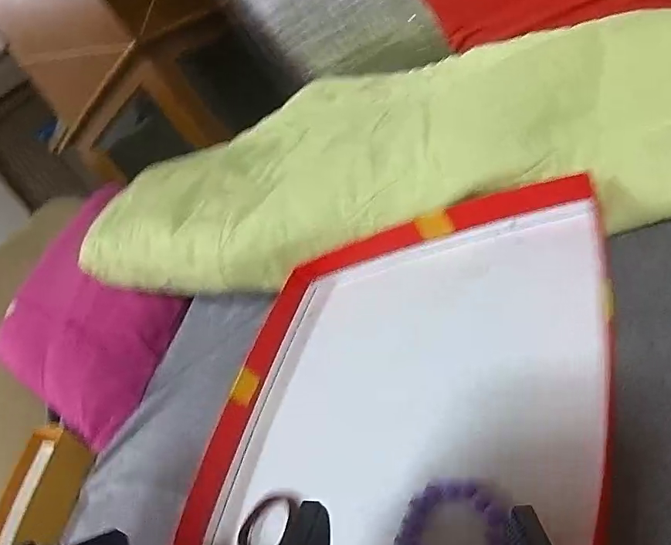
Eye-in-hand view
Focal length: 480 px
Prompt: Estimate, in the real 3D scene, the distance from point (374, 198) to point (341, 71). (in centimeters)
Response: 70.3 centimeters

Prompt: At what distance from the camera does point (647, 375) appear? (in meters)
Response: 0.183 meters

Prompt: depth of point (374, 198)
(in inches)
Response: 14.8 inches

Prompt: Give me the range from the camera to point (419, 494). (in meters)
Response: 0.204 meters

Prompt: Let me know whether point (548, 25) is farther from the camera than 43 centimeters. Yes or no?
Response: Yes

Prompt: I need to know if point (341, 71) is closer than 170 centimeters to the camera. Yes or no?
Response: Yes

